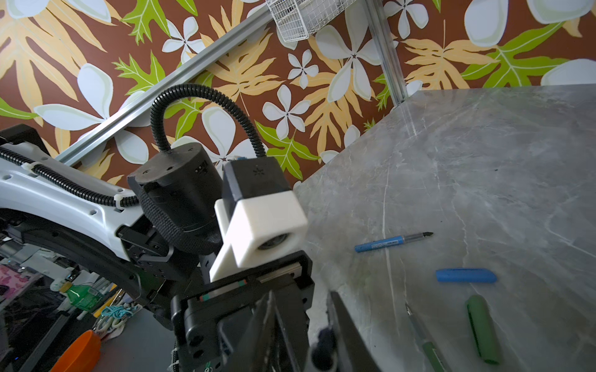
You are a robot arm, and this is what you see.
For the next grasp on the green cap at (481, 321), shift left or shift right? right
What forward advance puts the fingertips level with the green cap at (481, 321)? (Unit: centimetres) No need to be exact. 7
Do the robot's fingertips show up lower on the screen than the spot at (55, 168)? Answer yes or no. Yes
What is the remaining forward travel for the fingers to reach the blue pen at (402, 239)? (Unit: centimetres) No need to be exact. 20
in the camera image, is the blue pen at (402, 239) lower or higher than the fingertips Higher
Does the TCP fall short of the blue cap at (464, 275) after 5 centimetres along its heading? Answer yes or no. Yes
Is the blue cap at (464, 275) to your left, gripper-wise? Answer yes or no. No
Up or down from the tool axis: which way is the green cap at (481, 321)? down
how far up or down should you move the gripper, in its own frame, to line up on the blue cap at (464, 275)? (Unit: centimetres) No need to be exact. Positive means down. +12
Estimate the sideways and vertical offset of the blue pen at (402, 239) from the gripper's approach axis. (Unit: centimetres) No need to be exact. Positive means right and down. +17, +13
